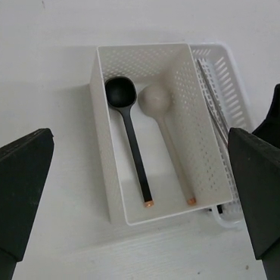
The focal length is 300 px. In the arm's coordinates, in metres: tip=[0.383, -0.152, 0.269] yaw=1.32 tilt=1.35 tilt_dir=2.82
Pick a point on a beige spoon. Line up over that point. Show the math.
Beige spoon: pixel (167, 136)
Going straight down, the gripper lands at: (90, 202)
Gap right in the picture ≈ 0.101 m
Gap up in the picture ≈ 0.092 m
Picture right, in the arm's axes = (cos(yaw), sin(yaw)) = (cos(1.32), sin(1.32)) = (0.248, 0.969)
Picture up, in the arm's axes = (-sin(yaw), cos(yaw)) = (-0.969, 0.248)
Move = gap right × picture right + gap up × picture up = 0.101 × (0.248, 0.969) + 0.092 × (-0.969, 0.248) = (-0.064, 0.121) m
New position = tip + move = (0.383, -0.152) + (-0.064, 0.121) = (0.319, -0.031) m
Length of the move = √((-0.064)² + 0.121²) = 0.137 m
Lined up before moving (within 0.02 m)? 0.137 ≥ 0.02, so no
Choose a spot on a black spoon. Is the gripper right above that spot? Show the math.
Black spoon: pixel (131, 136)
Going straight down, the gripper lands at: (90, 202)
Gap right in the picture ≈ 0.045 m
Gap up in the picture ≈ 0.082 m
Picture right, in the arm's axes = (cos(yaw), sin(yaw)) = (cos(1.32), sin(1.32)) = (0.248, 0.969)
Picture up, in the arm's axes = (-sin(yaw), cos(yaw)) = (-0.969, 0.248)
Move = gap right × picture right + gap up × picture up = 0.045 × (0.248, 0.969) + 0.082 × (-0.969, 0.248) = (-0.068, 0.064) m
New position = tip + move = (0.383, -0.152) + (-0.068, 0.064) = (0.315, -0.088) m
Length of the move = √((-0.068)² + 0.064²) = 0.093 m
Lined up (within 0.02 m)? 0.093 ≥ 0.02, so no
